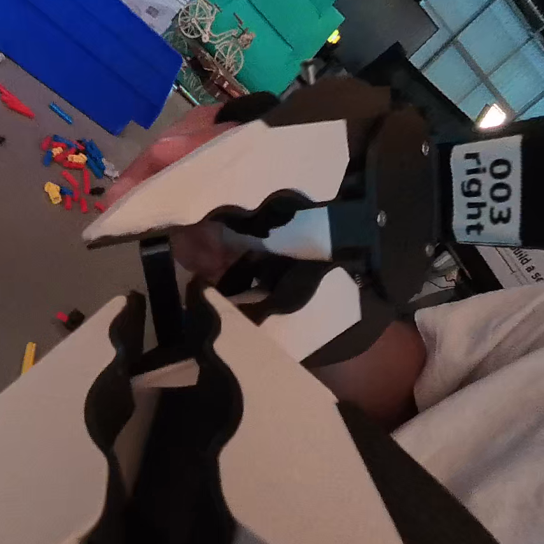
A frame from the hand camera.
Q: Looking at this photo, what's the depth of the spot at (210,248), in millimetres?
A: 231 mm
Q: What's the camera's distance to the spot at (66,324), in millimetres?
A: 279 mm
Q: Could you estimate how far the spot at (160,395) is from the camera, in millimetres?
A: 304 mm
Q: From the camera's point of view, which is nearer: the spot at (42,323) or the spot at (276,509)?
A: the spot at (276,509)
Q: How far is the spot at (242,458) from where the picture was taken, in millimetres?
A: 80 mm
